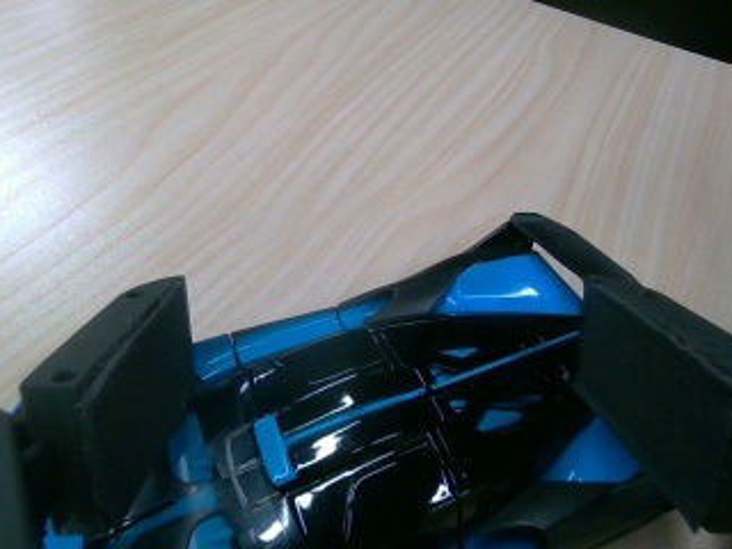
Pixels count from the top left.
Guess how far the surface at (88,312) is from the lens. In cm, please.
13.0 centimeters
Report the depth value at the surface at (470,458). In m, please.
0.077 meters
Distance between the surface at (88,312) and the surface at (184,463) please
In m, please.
0.076 meters
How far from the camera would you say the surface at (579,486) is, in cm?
7.9 centimeters
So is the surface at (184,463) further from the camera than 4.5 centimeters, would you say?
Yes
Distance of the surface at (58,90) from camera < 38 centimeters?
Yes
